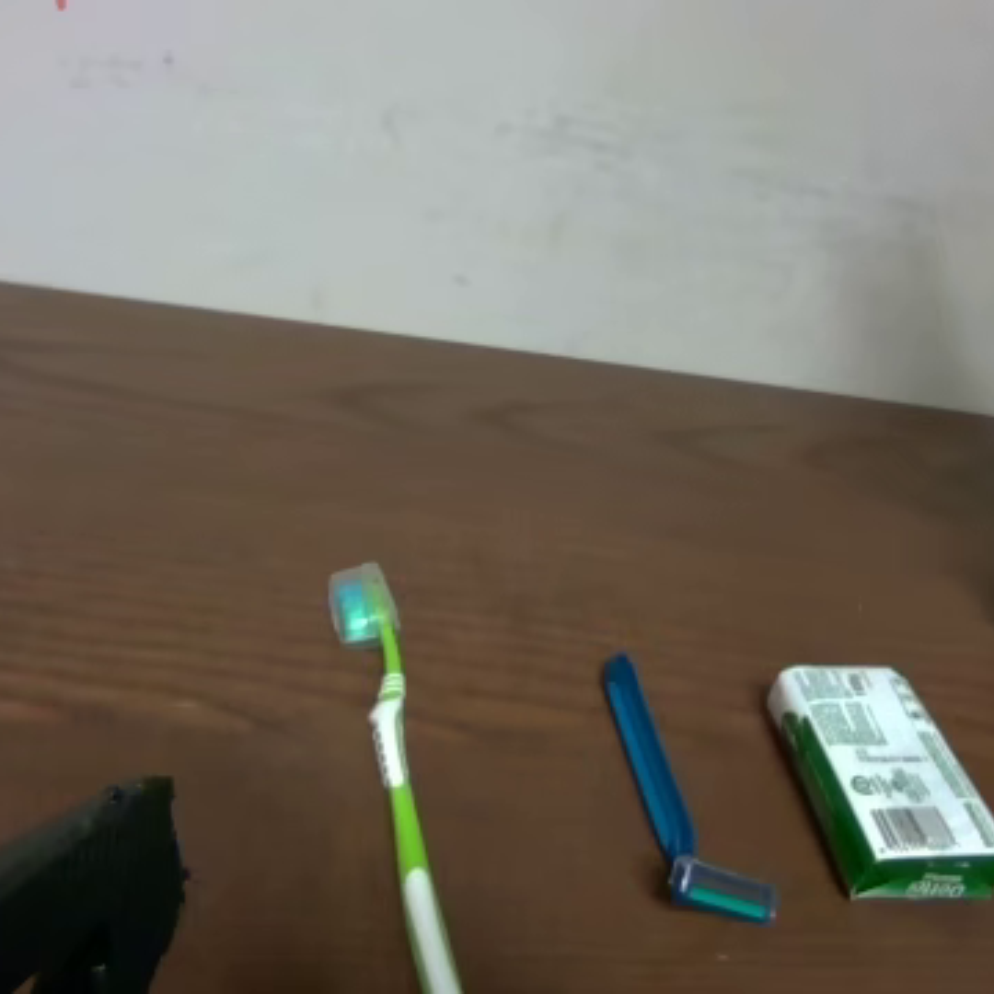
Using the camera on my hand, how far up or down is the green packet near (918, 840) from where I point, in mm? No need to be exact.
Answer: Down 152 mm.
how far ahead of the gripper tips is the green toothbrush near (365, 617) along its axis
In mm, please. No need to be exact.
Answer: ~219 mm.
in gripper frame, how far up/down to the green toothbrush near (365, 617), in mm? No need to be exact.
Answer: Down 120 mm.
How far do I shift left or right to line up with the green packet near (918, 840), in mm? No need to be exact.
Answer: Right 106 mm.
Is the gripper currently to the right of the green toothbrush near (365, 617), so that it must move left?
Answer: Yes.
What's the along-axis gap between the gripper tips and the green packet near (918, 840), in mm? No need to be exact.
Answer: ~138 mm.
